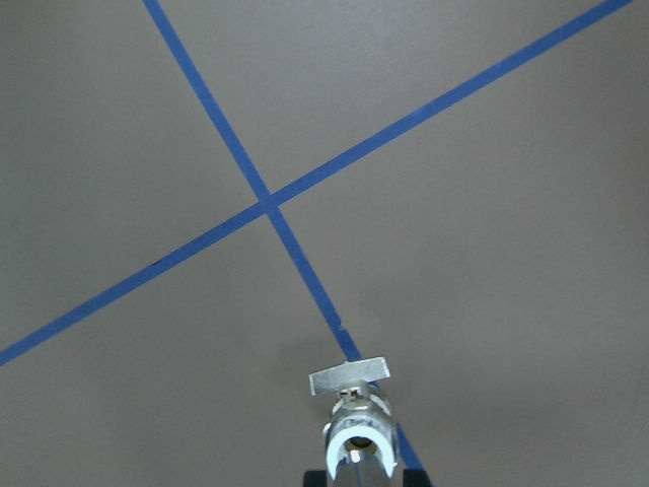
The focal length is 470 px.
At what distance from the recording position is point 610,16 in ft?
1.069

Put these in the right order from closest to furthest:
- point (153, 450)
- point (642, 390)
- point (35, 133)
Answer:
point (642, 390), point (153, 450), point (35, 133)

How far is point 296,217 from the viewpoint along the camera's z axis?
33.8 cm

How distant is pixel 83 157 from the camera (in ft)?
1.168

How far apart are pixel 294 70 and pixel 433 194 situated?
0.136m

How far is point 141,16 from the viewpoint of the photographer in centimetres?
35.9

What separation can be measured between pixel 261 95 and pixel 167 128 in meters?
0.074

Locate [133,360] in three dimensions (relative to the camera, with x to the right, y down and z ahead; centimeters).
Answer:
(-14.1, 8.7, 34.3)

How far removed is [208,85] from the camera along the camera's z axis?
35.0 centimetres

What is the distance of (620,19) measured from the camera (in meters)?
0.325

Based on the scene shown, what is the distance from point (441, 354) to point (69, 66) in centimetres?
35.4

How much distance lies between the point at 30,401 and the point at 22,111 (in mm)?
222

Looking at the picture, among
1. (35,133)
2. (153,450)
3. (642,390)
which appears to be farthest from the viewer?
(35,133)

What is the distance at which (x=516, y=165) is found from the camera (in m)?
0.326

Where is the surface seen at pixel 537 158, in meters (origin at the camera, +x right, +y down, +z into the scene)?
(0.148, -0.058, 0.325)

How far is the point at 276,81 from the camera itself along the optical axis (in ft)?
1.134

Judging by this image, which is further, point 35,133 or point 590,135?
point 35,133

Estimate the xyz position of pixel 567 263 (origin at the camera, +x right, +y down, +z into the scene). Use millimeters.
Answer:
(166, 15, 319)

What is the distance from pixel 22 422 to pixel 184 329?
14.3 centimetres

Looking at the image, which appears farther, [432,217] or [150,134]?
[150,134]

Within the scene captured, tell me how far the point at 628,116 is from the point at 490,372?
0.200 metres

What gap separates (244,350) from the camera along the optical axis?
336 mm

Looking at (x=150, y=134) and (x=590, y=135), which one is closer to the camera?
(x=590, y=135)
